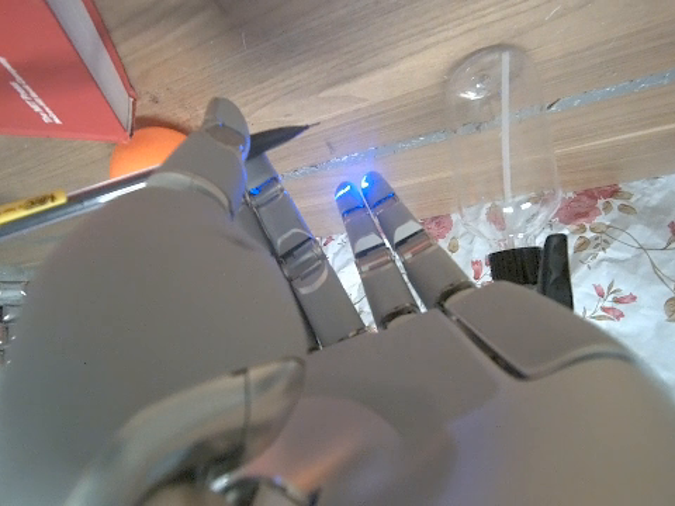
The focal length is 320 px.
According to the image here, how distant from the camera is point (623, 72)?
0.777ft

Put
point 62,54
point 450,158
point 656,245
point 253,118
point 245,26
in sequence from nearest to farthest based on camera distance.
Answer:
point 62,54, point 245,26, point 253,118, point 450,158, point 656,245

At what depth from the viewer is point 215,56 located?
0.654 ft

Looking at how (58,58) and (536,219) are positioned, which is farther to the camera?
(536,219)

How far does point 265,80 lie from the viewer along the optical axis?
0.723 feet

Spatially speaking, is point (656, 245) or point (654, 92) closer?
point (654, 92)

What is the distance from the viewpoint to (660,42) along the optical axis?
0.693 feet

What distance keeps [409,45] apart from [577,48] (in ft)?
0.379

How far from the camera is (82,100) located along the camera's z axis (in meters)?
0.173

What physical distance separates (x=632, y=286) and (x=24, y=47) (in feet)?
1.984

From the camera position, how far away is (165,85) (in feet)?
0.717

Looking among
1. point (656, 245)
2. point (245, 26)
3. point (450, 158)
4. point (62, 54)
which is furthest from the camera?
point (656, 245)

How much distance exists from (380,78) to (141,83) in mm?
163

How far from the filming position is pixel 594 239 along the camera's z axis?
1.458 feet

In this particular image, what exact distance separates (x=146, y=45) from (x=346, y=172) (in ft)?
0.702

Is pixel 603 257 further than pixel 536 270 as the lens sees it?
Yes

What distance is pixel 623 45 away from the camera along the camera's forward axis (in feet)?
0.694

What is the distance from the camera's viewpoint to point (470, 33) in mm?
194

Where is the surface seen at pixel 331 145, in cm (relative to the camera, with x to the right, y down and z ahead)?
(-0.6, -9.5, 30.7)

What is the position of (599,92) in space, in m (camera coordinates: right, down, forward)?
(0.214, -0.120, 0.256)

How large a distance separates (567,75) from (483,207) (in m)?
0.118

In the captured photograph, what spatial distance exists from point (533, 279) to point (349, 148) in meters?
0.199

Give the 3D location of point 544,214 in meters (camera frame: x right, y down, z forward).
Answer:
(0.130, -0.022, 0.196)
